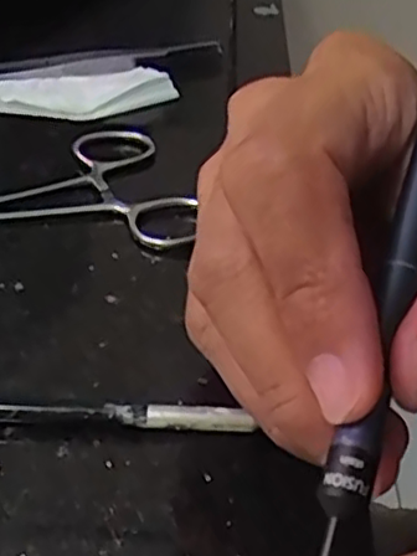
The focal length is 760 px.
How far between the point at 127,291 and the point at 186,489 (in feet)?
0.248

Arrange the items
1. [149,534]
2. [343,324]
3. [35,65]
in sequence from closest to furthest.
[343,324]
[149,534]
[35,65]

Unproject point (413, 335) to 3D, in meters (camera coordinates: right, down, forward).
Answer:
(0.035, 0.010, 0.130)

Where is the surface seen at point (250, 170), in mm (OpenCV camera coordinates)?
(7, -18, 130)

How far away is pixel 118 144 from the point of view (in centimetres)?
30.3

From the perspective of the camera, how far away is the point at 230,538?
0.533 feet

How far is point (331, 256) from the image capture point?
12.7 cm

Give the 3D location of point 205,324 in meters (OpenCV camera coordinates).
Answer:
(-0.001, 0.010, 0.158)

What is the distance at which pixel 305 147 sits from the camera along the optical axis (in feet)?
0.427

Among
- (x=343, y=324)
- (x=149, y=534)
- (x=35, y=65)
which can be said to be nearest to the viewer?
(x=343, y=324)

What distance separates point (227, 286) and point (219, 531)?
58 millimetres

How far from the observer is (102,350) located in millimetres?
208

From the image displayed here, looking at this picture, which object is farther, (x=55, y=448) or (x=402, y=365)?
(x=55, y=448)

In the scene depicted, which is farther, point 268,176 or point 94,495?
point 94,495

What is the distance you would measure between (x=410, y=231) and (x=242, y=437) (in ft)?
0.226

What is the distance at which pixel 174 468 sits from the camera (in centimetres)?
17.7

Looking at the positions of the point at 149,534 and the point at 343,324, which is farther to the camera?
the point at 149,534

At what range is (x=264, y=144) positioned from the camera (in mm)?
131

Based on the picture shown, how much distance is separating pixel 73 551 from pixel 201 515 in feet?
0.096

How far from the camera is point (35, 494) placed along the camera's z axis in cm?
16.8

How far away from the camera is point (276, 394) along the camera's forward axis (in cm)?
13.8

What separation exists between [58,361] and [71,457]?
34 mm
